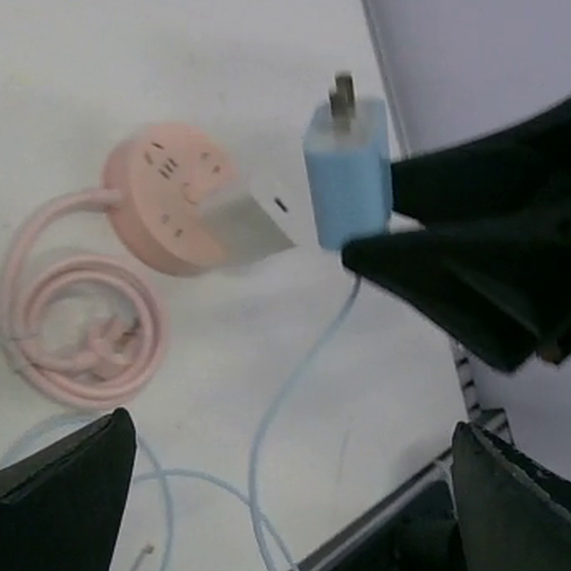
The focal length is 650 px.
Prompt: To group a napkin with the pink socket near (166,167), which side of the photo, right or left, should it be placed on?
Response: Left

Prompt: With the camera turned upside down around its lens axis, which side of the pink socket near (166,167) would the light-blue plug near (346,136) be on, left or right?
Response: Left

